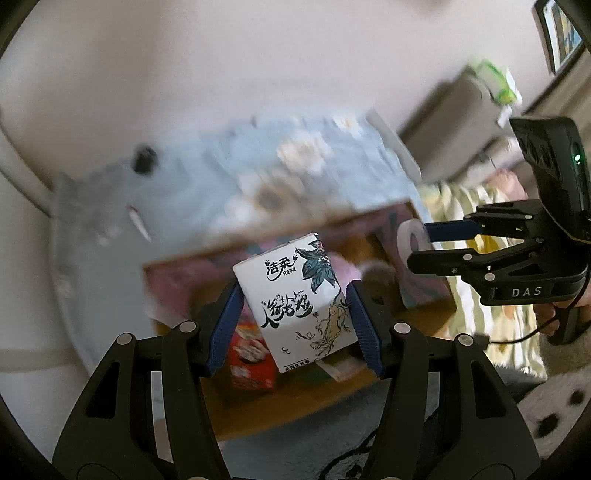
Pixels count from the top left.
Can you tell how far the white tissue pack @ x=295, y=299 is from the camera in millimetres?
=> 110 millimeters
Which lies at the greater depth: point x=265, y=289 or point x=251, y=219?
=> point x=251, y=219
What distance is point x=156, y=285 from the camera at in millimetres?
=> 195 millimeters
is point x=132, y=154 closer than 500 millimeters to the camera
True or false?
=> true
Of point x=301, y=297 and point x=224, y=212, which one is farther from the camera?
=> point x=224, y=212
